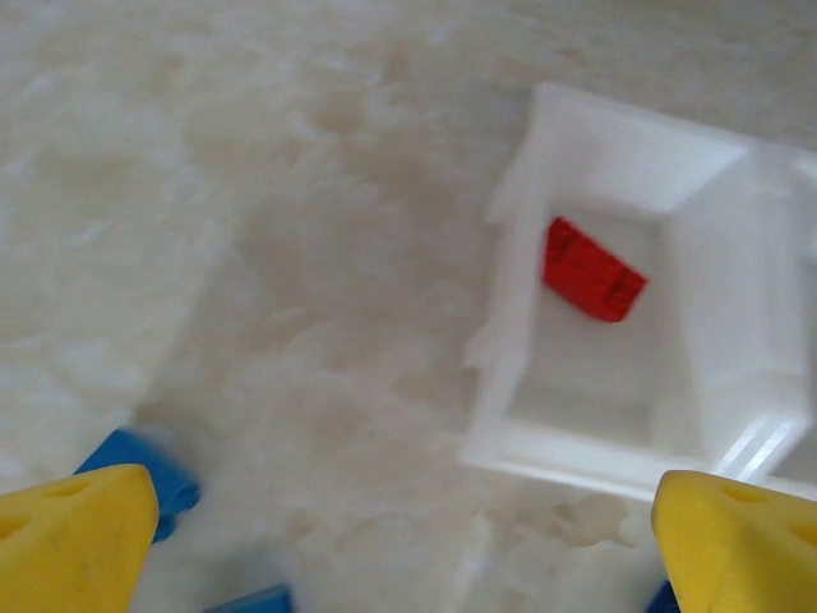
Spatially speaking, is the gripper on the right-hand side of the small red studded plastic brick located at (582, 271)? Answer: no
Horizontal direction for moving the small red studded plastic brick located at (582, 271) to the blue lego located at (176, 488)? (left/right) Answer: left
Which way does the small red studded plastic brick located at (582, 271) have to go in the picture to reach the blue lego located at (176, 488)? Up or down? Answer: down
